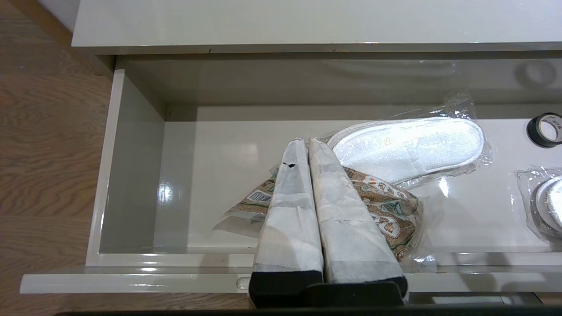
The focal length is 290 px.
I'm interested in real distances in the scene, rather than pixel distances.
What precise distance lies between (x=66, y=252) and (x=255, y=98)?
0.803 m

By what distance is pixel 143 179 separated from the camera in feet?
1.485

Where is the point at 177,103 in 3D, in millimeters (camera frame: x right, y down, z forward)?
(-200, -112, 535)

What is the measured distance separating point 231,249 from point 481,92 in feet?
1.661

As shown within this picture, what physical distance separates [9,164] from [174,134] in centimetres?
80.5

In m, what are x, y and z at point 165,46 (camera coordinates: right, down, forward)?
(-0.146, -0.144, 0.351)

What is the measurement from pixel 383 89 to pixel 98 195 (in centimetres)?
45.4

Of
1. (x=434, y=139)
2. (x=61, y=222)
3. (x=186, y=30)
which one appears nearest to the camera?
(x=186, y=30)

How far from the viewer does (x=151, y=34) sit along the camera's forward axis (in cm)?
35.1

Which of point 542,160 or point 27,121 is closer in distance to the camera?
point 542,160

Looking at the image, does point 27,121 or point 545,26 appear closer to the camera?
point 545,26

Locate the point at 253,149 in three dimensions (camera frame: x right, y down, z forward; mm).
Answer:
(-54, -23, 527)

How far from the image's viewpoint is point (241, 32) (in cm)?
35.2

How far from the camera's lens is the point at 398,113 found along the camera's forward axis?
21.49 inches

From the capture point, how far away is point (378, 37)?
35.2 cm

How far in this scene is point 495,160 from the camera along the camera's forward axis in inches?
20.61

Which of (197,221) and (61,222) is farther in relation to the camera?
(61,222)

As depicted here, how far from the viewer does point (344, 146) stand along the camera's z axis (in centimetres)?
48.5

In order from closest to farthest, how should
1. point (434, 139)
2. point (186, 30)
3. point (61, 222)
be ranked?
point (186, 30) → point (434, 139) → point (61, 222)

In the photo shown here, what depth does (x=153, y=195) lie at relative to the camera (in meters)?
0.483

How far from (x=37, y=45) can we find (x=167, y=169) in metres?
0.970

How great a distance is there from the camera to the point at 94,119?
3.130 feet

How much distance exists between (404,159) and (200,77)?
35.8cm
